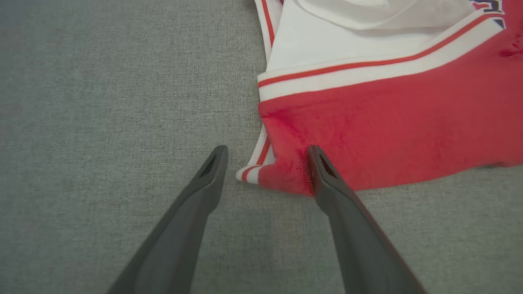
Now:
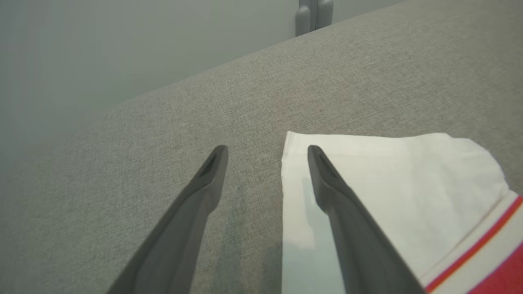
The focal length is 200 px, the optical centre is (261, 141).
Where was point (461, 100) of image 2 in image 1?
out of view
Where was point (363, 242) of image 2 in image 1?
on the gripper
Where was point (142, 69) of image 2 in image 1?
out of view
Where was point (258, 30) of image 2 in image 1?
out of view
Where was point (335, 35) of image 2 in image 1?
out of view
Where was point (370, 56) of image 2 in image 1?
out of view
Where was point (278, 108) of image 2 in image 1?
out of view
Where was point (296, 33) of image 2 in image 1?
out of view
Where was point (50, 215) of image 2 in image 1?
out of view
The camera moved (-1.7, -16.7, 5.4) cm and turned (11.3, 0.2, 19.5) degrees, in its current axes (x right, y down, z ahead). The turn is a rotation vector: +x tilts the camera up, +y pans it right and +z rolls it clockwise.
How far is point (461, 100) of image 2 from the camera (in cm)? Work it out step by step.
Same point in image 1: out of view, so can't triangulate
Estimated depth ~ 15.5 cm
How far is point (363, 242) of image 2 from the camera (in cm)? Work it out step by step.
Same point in image 1: it moves with the camera, so can't triangulate
Estimated depth ~ 6.1 cm
